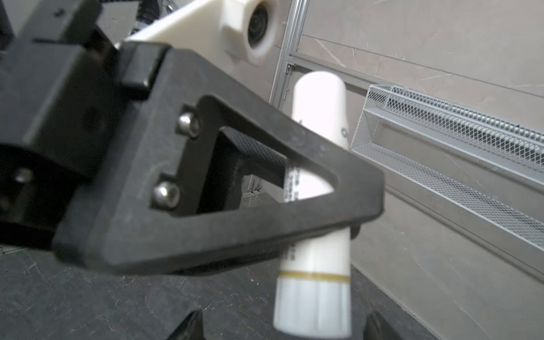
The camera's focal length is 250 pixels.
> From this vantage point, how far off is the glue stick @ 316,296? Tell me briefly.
The camera sees the glue stick @ 316,296 at a depth of 0.071 meters.
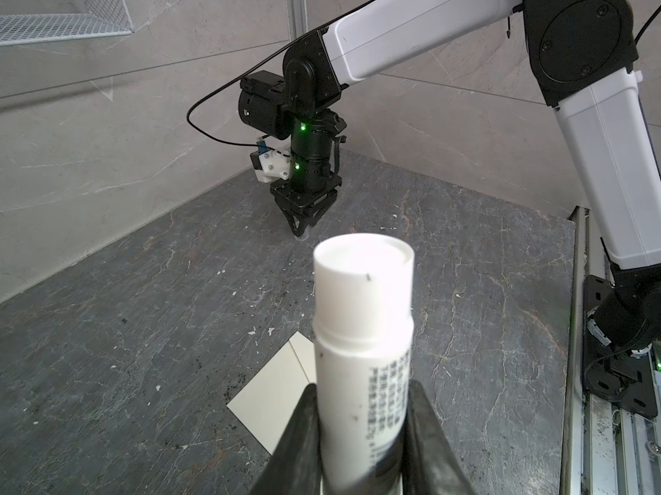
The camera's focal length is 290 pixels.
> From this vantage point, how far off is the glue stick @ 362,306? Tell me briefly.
The camera sees the glue stick @ 362,306 at a depth of 0.059 meters.
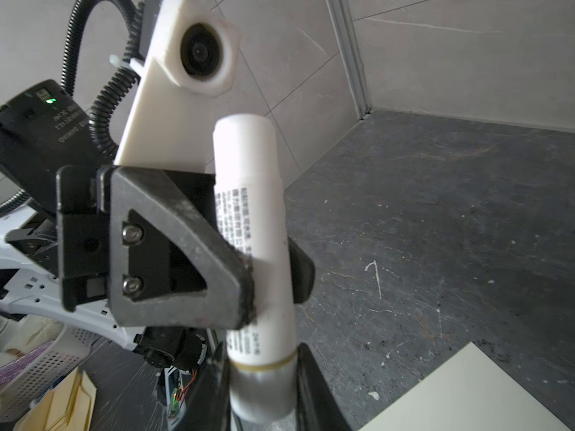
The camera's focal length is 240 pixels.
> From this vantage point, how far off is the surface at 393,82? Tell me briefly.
The camera sees the surface at 393,82 at a depth of 0.694 meters.
